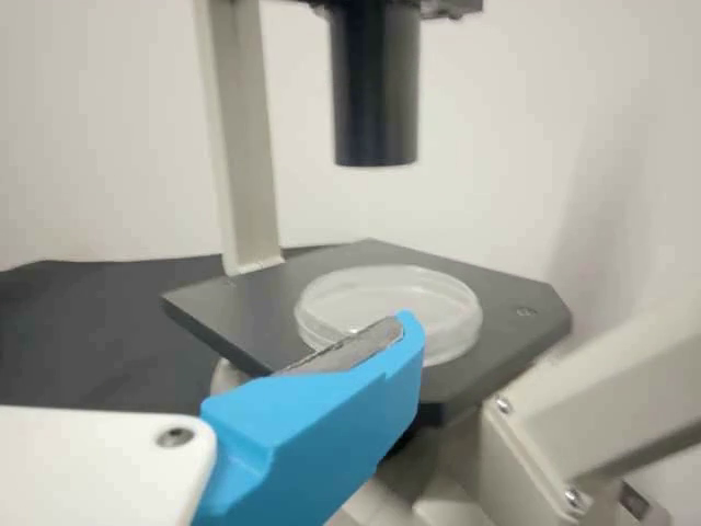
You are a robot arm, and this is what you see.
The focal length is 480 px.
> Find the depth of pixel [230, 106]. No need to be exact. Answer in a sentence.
It's 32 centimetres away.
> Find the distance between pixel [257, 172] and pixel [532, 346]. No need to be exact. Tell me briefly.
About 22 centimetres, straight-line.
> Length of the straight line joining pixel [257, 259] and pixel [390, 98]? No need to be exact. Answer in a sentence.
It comes to 17 centimetres.
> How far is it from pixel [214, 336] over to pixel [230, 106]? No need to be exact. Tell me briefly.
Estimated: 16 centimetres.
